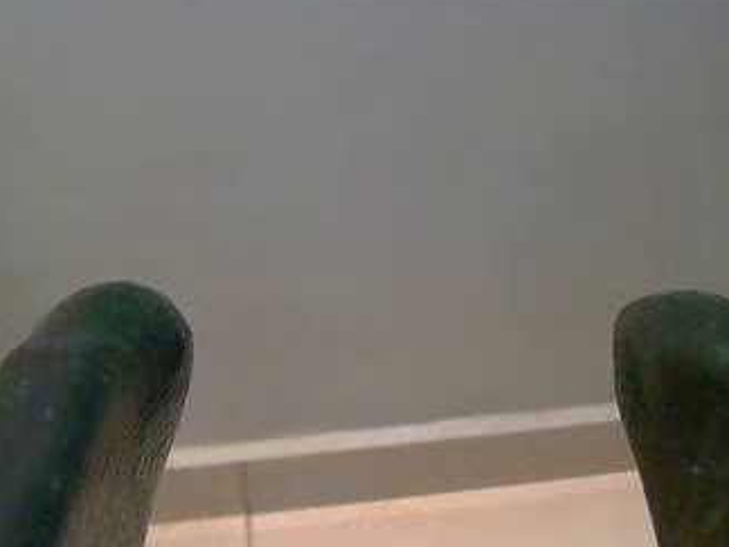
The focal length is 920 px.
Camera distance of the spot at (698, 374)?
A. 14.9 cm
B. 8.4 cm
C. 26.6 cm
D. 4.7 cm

B. 8.4 cm

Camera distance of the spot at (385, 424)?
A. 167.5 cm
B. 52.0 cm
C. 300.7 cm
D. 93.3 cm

D. 93.3 cm

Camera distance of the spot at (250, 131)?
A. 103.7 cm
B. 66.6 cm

B. 66.6 cm

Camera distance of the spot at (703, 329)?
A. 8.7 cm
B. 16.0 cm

A. 8.7 cm

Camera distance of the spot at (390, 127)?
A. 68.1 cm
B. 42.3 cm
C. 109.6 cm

A. 68.1 cm

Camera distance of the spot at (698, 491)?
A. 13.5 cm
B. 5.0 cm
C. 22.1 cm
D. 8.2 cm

D. 8.2 cm

